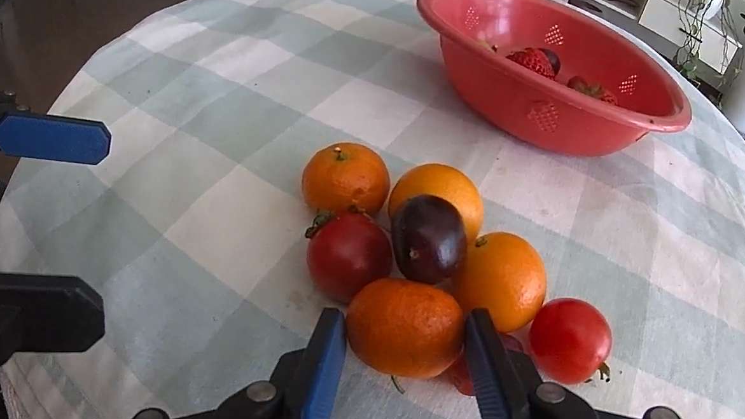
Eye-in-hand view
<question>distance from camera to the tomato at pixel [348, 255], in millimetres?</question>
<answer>134 millimetres</answer>
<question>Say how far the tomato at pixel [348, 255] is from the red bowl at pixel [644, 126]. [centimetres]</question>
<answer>15.0 centimetres</answer>
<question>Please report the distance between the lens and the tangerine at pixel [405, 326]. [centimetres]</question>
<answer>10.9 centimetres</answer>
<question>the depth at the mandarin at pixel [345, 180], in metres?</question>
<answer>0.152 metres</answer>
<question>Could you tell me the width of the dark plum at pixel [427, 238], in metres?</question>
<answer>0.024 metres</answer>
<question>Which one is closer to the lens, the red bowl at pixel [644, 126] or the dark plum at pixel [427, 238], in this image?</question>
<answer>The dark plum</answer>
